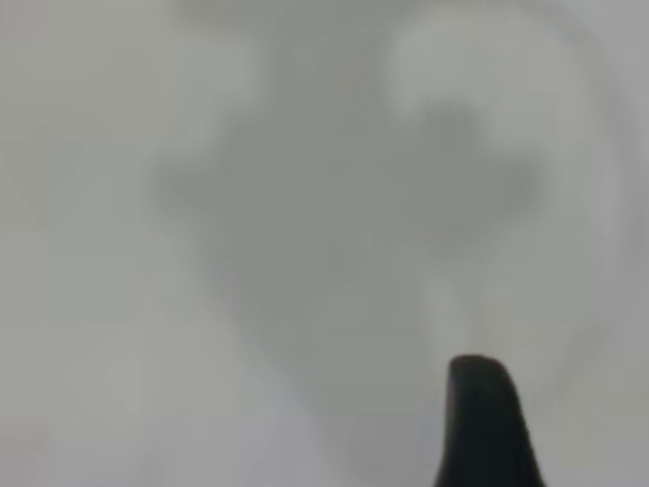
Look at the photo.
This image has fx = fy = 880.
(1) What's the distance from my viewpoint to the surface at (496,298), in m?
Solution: 0.395
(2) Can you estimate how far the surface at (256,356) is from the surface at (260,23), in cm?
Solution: 14.7
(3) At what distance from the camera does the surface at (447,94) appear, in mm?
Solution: 371
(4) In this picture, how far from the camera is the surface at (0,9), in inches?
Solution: 14.2
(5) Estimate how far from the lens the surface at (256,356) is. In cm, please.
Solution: 40.3
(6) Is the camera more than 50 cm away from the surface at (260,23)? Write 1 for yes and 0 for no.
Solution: 0
